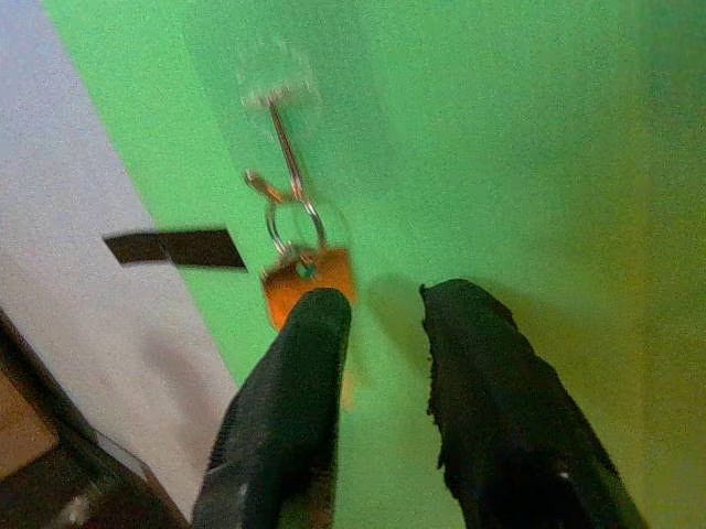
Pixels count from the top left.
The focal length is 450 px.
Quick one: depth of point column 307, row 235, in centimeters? 12.4 cm
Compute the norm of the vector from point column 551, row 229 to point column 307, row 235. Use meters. 0.064 m
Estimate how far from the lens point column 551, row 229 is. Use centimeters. 8.2 cm
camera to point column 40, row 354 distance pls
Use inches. 22.5 in
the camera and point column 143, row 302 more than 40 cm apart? No
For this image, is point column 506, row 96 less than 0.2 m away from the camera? Yes
